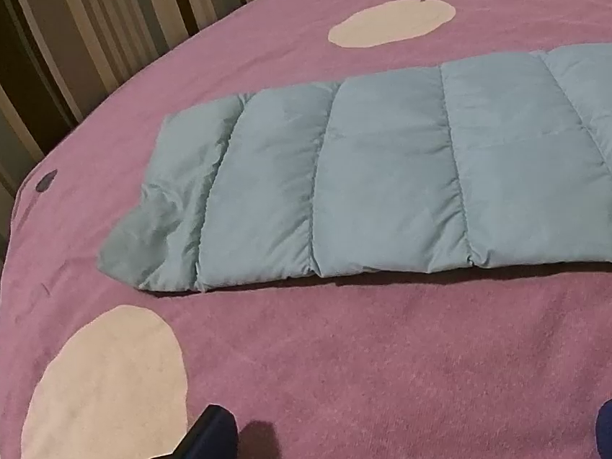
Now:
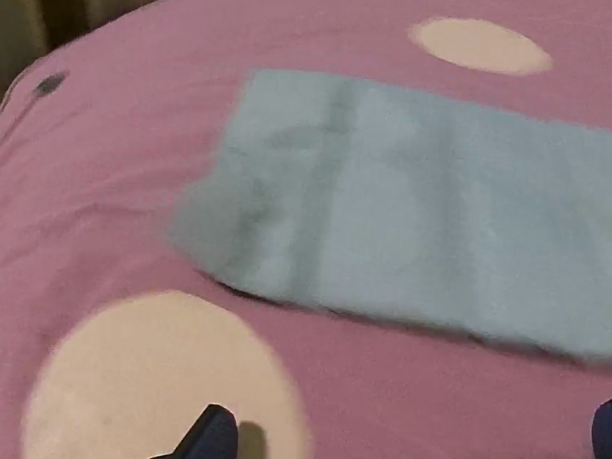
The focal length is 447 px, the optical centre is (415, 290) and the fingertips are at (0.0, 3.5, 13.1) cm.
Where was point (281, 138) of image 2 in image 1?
[186, 162]
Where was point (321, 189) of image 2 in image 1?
[211, 192]
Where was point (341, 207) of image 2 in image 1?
[224, 202]
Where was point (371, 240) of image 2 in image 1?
[244, 220]
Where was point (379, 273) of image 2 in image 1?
[249, 246]
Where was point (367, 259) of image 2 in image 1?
[241, 237]
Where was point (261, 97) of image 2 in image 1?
[172, 135]
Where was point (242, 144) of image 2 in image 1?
[158, 177]
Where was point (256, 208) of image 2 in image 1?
[166, 224]
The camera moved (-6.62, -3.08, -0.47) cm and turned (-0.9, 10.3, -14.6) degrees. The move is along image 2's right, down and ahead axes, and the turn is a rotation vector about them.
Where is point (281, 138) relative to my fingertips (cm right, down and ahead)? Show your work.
Match in image 1: (186, 162)
Lens distortion: too large to triangulate
Depth ≈ 16.6 cm
Right of the camera ≈ -5.4 cm
Down from the camera ≈ -6.1 cm
Offset = (right, down, depth) - fingertips = (-5.4, -6.1, 16.6) - (0.0, 3.5, 13.1) = (-5.4, -9.6, 3.5) cm
If I closed now, would that point be between the fingertips? no
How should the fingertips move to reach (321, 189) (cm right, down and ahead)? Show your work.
Match in image 1: (211, 192)
Lens distortion: too large to triangulate
Depth ≈ 15.8 cm
Right of the camera ≈ -3.4 cm
Down from the camera ≈ -3.7 cm
Offset = (right, down, depth) - fingertips = (-3.4, -3.7, 15.8) - (0.0, 3.5, 13.1) = (-3.4, -7.2, 2.7) cm
If I closed now, would that point be between the fingertips? no
